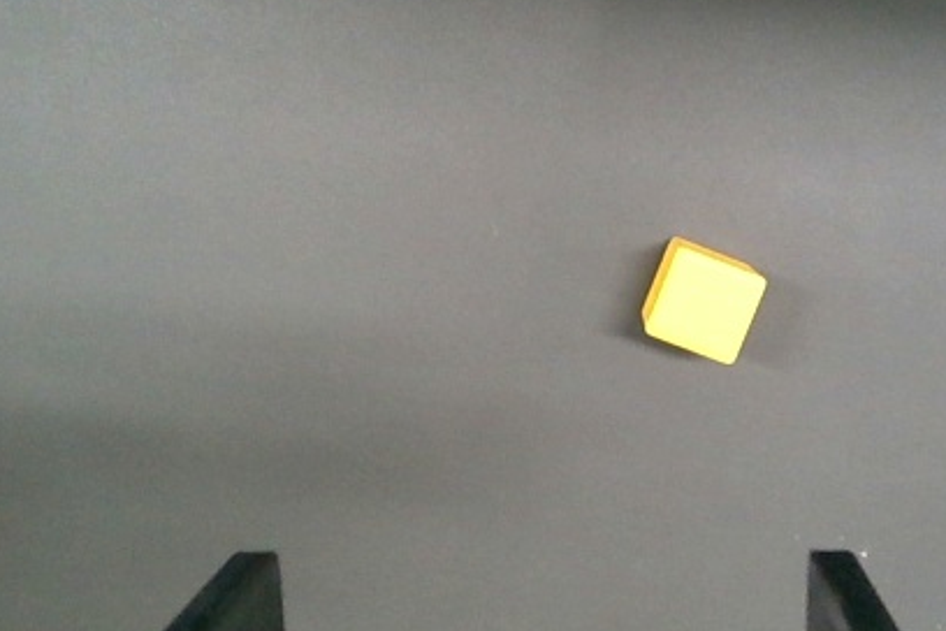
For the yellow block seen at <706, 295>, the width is 0.054m.
